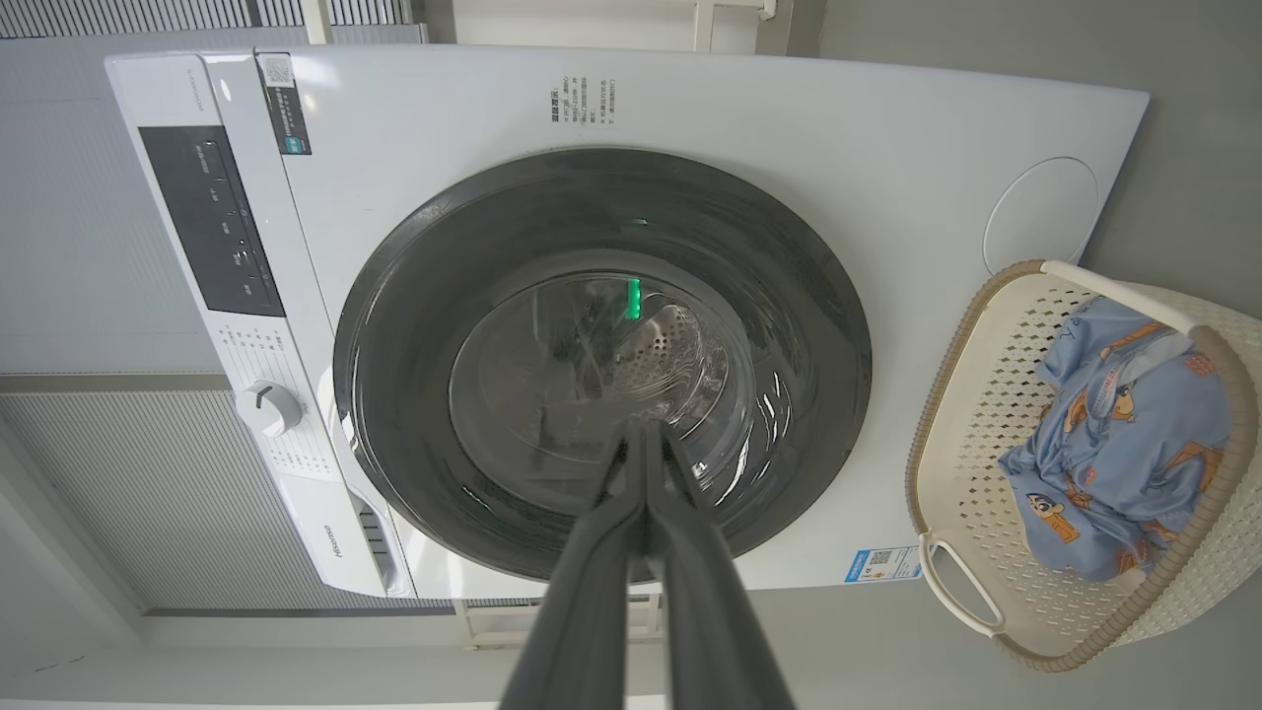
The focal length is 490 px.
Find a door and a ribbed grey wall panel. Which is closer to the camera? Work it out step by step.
Door: at (393, 325), depth ≈ 36.9 cm
Ribbed grey wall panel: at (129, 472), depth ≈ 123.7 cm
Compare the depths: 36.9 < 123.7
Answer: door
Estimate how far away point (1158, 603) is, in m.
0.281
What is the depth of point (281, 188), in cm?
35.2
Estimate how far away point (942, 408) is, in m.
0.459
